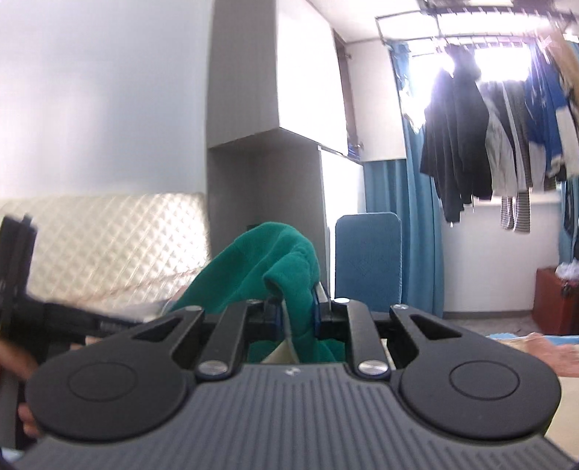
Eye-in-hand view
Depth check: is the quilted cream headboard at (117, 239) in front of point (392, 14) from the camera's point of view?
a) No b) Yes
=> b
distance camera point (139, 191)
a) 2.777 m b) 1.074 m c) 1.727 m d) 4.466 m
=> b
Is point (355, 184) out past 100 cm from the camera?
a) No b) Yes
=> b
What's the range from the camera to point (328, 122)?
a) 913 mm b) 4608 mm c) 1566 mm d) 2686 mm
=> c
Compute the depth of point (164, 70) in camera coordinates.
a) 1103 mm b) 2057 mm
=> a
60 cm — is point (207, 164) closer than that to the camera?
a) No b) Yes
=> a
